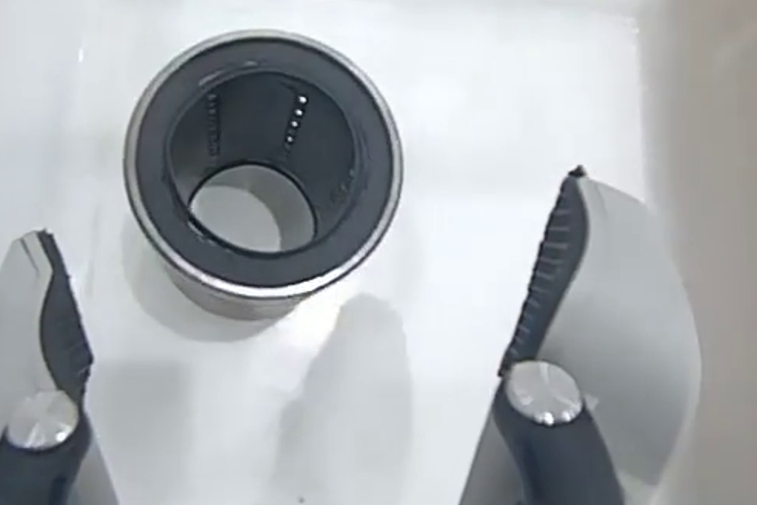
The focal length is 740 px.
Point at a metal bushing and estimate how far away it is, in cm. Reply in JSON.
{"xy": [270, 113], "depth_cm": 15.7}
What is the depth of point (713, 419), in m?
0.190
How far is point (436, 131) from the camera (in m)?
0.212
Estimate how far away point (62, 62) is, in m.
0.200
